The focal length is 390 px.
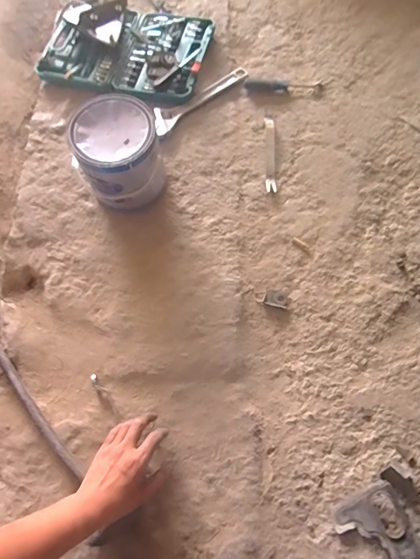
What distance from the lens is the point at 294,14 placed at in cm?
103.7

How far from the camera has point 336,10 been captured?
1.04m

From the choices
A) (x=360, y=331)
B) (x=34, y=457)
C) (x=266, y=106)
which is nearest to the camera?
(x=34, y=457)

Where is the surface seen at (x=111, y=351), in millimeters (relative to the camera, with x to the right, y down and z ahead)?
(-176, 129, 700)

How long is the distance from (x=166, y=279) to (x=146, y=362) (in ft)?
0.52

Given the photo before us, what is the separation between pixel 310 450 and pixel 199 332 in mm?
264

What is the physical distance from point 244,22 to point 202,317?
818 millimetres

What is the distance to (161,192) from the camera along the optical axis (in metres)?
0.82

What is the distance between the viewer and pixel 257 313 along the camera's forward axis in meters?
0.72

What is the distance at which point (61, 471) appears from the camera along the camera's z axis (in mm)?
630

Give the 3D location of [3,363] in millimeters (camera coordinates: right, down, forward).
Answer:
(-365, 149, 692)

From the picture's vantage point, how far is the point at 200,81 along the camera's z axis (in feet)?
3.08

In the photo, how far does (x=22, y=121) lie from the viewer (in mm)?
970

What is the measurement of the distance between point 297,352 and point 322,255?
197 millimetres

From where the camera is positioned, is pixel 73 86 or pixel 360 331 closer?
pixel 360 331

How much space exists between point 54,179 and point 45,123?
0.16m

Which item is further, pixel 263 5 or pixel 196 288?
pixel 263 5

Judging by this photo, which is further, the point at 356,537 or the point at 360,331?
the point at 360,331

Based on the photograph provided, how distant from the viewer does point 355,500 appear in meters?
0.60

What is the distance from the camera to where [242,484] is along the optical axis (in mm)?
612

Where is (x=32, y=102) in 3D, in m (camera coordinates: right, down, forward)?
(-0.447, -0.447, 0.986)

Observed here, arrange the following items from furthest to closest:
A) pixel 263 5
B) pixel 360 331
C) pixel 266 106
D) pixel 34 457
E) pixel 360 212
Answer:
pixel 263 5 > pixel 266 106 > pixel 360 212 > pixel 360 331 > pixel 34 457

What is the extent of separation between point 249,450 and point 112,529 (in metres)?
0.24
